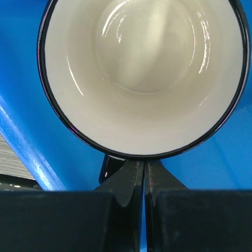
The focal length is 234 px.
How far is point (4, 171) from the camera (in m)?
0.24
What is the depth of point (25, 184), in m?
0.25
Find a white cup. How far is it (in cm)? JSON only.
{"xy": [143, 74], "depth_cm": 12.8}
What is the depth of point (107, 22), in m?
0.12
